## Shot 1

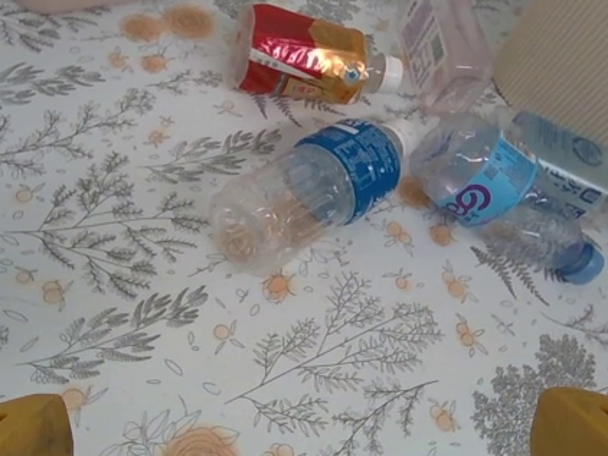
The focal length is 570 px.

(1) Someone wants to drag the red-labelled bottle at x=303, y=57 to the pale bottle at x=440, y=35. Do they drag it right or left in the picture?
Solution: right
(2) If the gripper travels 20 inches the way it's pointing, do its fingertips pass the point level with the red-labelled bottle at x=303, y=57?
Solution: yes
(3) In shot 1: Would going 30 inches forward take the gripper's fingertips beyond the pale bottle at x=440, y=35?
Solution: yes
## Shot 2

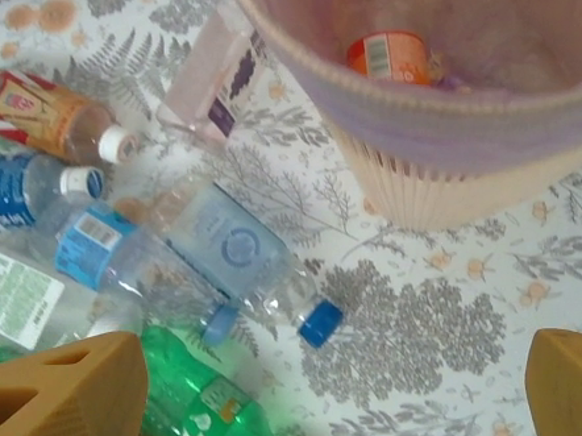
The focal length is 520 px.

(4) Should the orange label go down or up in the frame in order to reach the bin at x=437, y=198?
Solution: down
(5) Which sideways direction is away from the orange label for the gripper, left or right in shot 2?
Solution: left
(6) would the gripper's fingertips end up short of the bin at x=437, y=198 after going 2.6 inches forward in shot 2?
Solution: yes
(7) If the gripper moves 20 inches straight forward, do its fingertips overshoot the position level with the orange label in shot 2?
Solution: yes
